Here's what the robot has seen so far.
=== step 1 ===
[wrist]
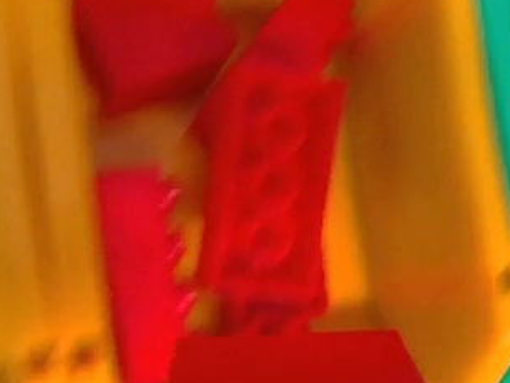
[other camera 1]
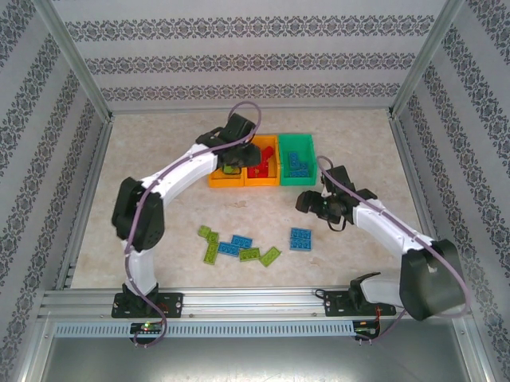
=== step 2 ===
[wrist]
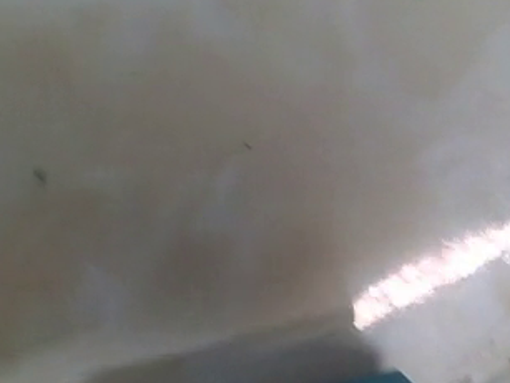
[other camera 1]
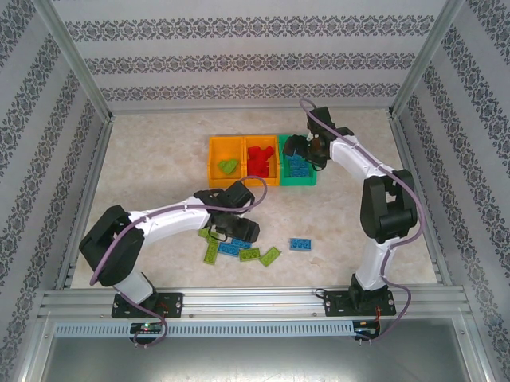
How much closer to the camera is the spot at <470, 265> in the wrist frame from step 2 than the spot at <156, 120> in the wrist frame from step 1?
9.7cm
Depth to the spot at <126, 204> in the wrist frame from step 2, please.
12.0cm
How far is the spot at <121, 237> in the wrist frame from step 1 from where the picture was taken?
19.2cm
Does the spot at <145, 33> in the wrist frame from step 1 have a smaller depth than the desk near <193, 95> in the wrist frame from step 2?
No
